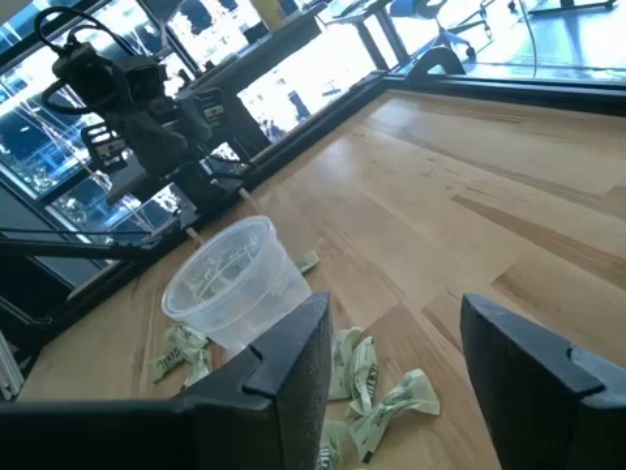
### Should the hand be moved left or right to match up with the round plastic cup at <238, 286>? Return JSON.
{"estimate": "left"}

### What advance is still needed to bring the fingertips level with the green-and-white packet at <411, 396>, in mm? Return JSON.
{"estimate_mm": 98}

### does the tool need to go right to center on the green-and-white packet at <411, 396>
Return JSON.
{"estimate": true}

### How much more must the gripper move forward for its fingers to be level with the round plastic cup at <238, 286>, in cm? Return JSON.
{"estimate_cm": 16.0}

